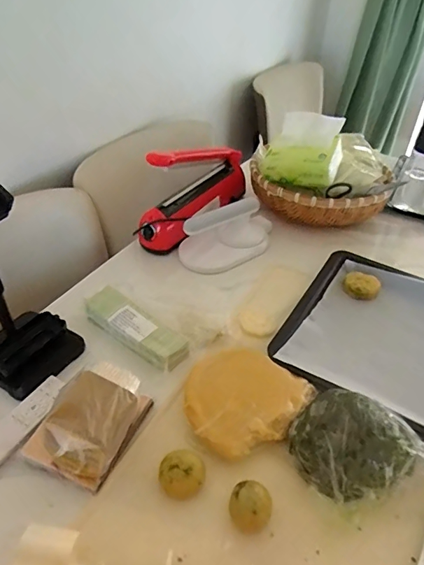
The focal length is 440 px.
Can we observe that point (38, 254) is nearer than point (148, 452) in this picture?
No

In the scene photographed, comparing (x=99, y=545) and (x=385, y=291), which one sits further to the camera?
(x=385, y=291)

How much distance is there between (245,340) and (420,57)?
4.955ft

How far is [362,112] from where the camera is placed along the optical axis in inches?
69.59

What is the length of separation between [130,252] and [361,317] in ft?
1.44

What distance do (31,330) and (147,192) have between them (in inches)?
17.50

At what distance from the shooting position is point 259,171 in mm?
885

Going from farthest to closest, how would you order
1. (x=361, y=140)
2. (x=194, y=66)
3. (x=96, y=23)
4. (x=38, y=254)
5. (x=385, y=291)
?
(x=194, y=66), (x=96, y=23), (x=361, y=140), (x=38, y=254), (x=385, y=291)

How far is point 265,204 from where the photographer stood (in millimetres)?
922

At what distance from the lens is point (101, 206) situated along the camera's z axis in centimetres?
90.7

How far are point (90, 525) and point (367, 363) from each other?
0.43 m

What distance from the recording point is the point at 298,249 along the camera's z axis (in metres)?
0.89

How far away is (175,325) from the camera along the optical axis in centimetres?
67.6

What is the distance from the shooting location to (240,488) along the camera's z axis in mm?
477

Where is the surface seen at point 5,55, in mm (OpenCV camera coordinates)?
(-410, -450, 868)

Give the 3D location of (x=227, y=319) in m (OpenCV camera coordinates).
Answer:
(0.024, 0.058, 0.696)

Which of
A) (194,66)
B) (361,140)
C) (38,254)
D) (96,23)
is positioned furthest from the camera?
(194,66)

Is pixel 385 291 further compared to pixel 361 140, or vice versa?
pixel 361 140

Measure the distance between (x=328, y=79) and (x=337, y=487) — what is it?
1975 mm

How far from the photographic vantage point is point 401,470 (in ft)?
1.54

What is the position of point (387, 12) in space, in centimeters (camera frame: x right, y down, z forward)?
(62.5, -96.0, 155.5)

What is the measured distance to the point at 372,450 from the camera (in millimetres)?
476

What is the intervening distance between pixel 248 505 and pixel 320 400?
0.16 metres
